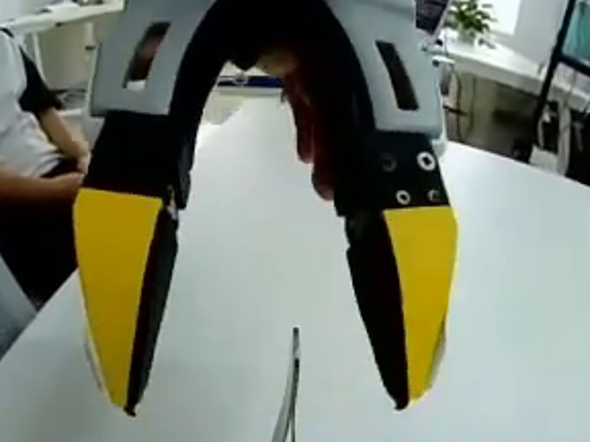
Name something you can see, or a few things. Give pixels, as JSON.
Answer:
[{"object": "tweezers", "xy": [281, 418]}]

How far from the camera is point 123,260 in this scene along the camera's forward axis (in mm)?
89

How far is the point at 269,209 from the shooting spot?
0.386 meters

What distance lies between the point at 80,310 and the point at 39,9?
391.7cm

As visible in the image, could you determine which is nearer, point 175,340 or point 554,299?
point 175,340

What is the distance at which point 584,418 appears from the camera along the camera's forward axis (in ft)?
0.720

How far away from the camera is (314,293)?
0.297m

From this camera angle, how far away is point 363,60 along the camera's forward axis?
118 mm

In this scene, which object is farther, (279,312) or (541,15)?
(541,15)

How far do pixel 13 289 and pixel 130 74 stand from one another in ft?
0.695

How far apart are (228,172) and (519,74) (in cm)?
181.2

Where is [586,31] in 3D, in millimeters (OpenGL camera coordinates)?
(1134, 793, -1304)

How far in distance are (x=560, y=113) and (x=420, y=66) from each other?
218.4 centimetres

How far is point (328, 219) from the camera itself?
384 mm

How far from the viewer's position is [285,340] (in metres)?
0.257

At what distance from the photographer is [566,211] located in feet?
1.601

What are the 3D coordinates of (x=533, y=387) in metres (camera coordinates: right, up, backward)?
(0.160, -0.106, -0.241)

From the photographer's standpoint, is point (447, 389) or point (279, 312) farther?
point (279, 312)
